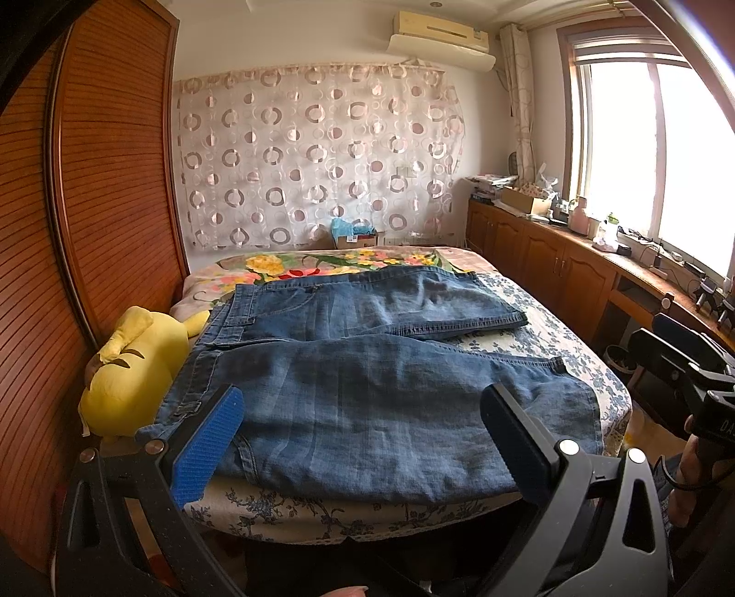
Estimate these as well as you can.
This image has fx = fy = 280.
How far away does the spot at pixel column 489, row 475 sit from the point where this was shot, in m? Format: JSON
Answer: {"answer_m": 0.20}
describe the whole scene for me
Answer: A wide-angle view of a bedroom, with a pair of blue jeans spread across a bed with floral bedding and the dark gripper jaws in the foreground. A yellow plush toy sits on the left beside a wooden wardrobe, and a cluttered wooden cabinet runs under a bright window on the right. At the back there's a patterned curtain on the wall and an air conditioner above it.
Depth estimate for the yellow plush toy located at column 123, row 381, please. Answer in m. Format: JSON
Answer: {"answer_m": 0.38}
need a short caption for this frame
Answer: Jeans laid out on a bed
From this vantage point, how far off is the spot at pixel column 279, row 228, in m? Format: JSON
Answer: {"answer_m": 2.03}
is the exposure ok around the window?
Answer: No, the window is blown out to white.
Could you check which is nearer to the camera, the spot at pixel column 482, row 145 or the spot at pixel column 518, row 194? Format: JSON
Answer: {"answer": "spot at pixel column 518, row 194"}
